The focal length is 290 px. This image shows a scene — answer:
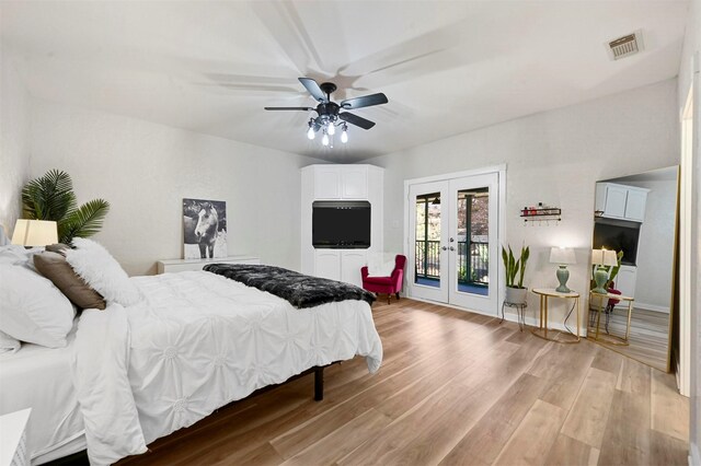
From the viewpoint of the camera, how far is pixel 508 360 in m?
2.62

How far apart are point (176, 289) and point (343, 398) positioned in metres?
1.53

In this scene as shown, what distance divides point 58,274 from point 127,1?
176 centimetres

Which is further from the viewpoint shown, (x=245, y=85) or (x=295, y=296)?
(x=245, y=85)

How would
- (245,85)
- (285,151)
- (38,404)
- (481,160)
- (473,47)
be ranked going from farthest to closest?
(285,151)
(481,160)
(245,85)
(473,47)
(38,404)

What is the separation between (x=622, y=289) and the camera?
2.82m

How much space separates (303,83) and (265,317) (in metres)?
1.84

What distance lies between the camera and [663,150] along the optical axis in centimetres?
282

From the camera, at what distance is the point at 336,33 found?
7.02 feet

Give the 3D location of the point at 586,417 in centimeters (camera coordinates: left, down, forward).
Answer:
(-150, 117, 183)

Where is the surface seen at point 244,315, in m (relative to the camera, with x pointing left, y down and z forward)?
(0.61, 0.48, 1.66)

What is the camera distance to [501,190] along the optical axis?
399 cm

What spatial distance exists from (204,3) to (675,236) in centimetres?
407

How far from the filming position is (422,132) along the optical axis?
4309 mm

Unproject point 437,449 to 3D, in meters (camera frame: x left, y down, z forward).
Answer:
(-0.47, 1.17, 1.56)

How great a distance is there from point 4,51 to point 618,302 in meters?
5.93

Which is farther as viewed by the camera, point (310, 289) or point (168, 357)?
point (310, 289)

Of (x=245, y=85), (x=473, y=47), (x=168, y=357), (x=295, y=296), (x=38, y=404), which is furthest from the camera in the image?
(x=245, y=85)

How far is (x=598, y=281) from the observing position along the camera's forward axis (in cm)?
304

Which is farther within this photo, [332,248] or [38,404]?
[332,248]

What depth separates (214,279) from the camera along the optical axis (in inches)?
104

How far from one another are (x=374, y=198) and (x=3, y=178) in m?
4.47

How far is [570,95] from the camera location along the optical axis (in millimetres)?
3150
